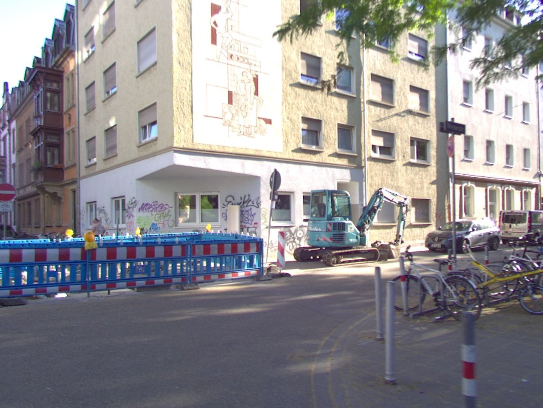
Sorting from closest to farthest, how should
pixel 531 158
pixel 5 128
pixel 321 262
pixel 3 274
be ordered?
pixel 3 274, pixel 321 262, pixel 531 158, pixel 5 128

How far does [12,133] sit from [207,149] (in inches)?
1410

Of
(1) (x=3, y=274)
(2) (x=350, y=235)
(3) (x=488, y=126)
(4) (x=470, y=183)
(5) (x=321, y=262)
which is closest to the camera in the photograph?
(1) (x=3, y=274)

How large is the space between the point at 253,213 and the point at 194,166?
2.97 meters

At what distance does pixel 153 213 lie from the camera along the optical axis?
16375mm

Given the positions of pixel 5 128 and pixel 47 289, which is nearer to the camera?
pixel 47 289

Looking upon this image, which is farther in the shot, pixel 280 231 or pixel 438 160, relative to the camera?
pixel 438 160

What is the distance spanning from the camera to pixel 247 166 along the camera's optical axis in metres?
15.5

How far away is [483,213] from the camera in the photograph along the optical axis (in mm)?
24728

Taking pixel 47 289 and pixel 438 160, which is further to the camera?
pixel 438 160

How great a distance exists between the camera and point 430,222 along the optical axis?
21.9 metres

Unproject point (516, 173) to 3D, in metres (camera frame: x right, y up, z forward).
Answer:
(17.19, 2.07, 27.40)

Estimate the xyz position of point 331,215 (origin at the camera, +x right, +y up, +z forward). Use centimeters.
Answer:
(211, -40, 1402)

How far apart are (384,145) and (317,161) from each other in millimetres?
4596

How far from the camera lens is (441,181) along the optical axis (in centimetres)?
2250

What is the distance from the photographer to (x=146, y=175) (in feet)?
51.6

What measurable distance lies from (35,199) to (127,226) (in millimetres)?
18314

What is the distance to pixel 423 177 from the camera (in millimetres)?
21565

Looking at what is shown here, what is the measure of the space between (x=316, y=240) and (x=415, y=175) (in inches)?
389

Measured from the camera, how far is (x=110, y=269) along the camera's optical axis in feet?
28.3

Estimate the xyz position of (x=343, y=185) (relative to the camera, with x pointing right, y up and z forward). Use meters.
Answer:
(3.30, 0.80, 18.21)

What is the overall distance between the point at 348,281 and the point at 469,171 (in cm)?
1599

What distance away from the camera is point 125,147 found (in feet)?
57.7
